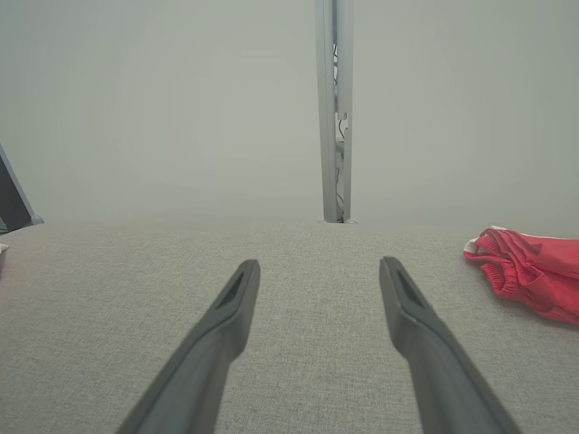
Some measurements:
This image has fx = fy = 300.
Input: What's the depth to the surface at x=438, y=416 (metres)? Tell me briefly.
Output: 0.056 m, roughly.
Input: Tell me by how much the surface at x=289, y=240 is farther from the camera than the surface at x=356, y=286. [metres] Tell me briefly.
Output: 0.115 m.
Input: At what distance from the camera does the surface at x=251, y=187 appear (metres)? Tell me briefly.
Output: Maybe 0.790 m.
Input: distance from camera to the surface at x=329, y=94 (metres)? Tell me briefly.
Output: Around 0.661 m.
Input: Of the surface at x=437, y=231 and the surface at x=178, y=20, which one is farther from the camera? Answer in a sentence.
Output: The surface at x=178, y=20 is more distant.
Input: Say how far the surface at x=356, y=286 is from the surface at x=289, y=240. [metres] Tell me briefly.
Output: Looks like 0.139 m.
